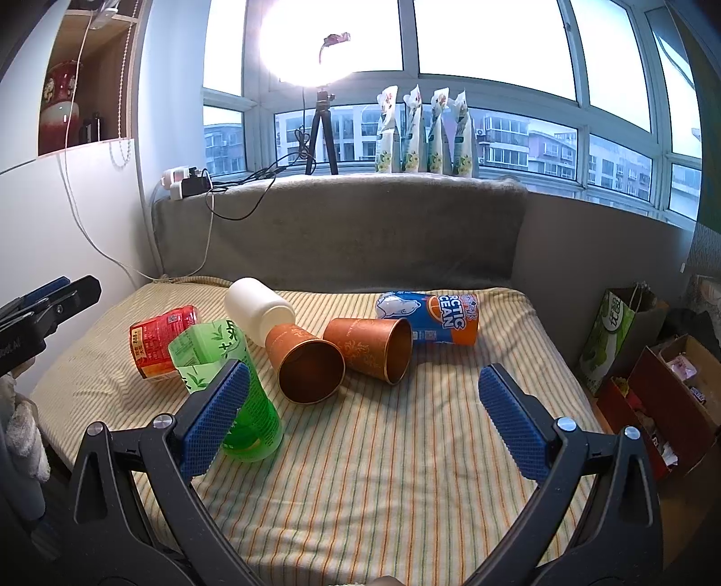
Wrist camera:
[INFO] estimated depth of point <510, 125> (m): 1.01
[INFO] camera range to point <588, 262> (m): 0.45
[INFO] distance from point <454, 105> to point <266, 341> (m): 0.63
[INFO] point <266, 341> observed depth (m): 0.30
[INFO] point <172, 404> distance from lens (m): 0.25
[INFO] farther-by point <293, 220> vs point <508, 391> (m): 0.43
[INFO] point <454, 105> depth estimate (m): 0.53
